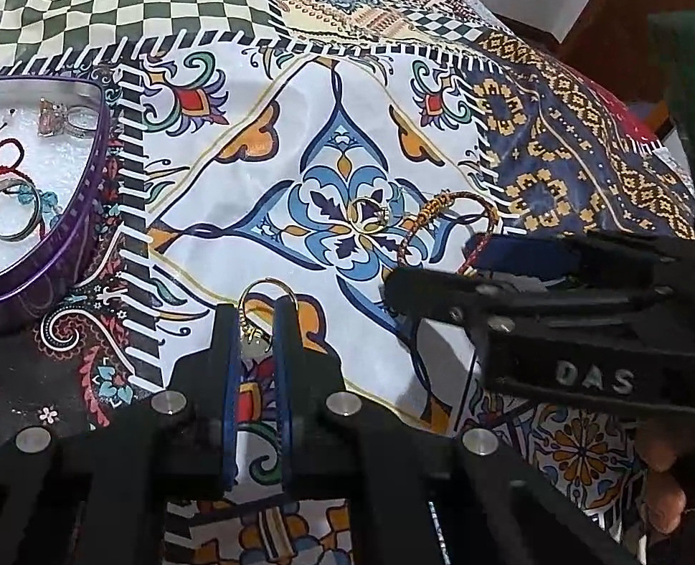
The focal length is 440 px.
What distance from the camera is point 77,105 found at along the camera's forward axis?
135 mm

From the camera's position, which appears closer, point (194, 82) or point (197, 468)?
point (197, 468)

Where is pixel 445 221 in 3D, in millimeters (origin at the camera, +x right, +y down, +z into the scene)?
(51, -30, 222)

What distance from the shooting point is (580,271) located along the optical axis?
184mm

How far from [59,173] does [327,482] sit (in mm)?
127

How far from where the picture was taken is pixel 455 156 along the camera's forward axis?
240 mm

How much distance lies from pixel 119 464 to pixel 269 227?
12.7cm

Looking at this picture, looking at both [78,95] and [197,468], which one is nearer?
[197,468]

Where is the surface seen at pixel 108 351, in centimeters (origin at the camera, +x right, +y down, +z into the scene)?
(-7.6, 2.5, 12.8)

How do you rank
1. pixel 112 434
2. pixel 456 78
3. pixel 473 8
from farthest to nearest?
pixel 473 8 > pixel 456 78 > pixel 112 434

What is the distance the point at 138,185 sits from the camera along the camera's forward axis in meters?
0.161

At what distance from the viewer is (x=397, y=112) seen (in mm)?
222

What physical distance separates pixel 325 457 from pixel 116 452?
1.45 inches

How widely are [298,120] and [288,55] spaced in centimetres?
3.8

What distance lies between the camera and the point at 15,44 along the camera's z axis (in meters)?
0.154

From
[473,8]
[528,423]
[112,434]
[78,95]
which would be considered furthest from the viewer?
[473,8]

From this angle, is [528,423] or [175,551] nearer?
[175,551]

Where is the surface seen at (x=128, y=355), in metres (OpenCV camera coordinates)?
(-0.070, 0.026, 0.130)

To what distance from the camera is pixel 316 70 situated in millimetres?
198

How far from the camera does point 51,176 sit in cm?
12.1

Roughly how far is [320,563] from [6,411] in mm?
107

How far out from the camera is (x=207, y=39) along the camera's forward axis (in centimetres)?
18.3

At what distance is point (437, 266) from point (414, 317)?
3.5 cm
